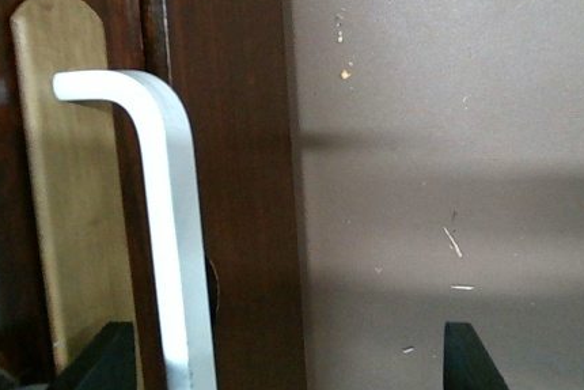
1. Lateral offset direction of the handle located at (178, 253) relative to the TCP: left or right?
Left.
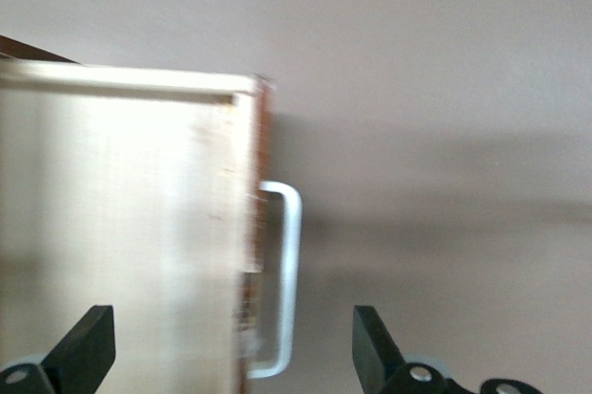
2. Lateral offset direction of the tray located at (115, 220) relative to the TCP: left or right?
Left.
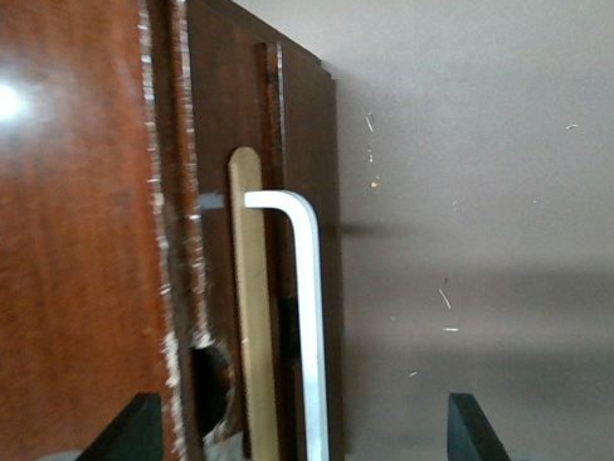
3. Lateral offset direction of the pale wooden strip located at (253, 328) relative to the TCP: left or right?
Left.
